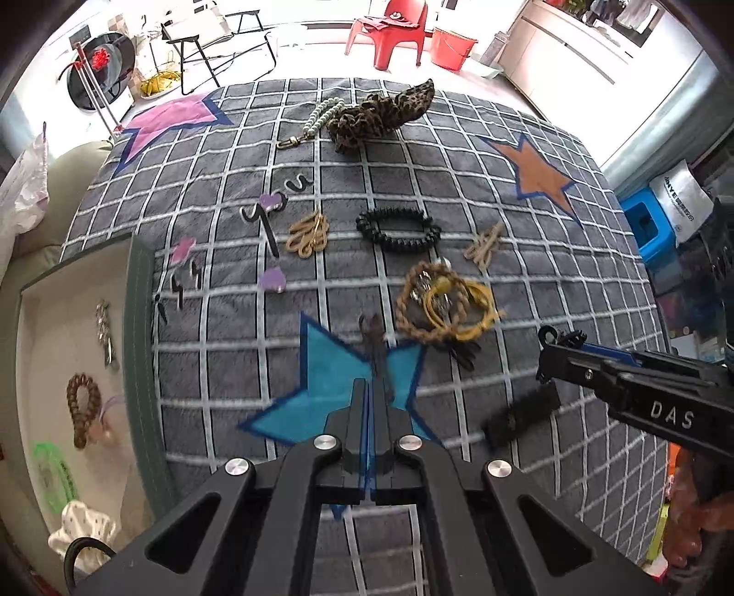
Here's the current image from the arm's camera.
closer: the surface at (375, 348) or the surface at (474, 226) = the surface at (375, 348)
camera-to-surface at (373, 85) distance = 0.289 m
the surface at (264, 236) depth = 0.201 m
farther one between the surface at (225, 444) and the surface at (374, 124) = the surface at (374, 124)
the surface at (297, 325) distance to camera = 0.185 m
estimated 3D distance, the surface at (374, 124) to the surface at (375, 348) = 0.188 m
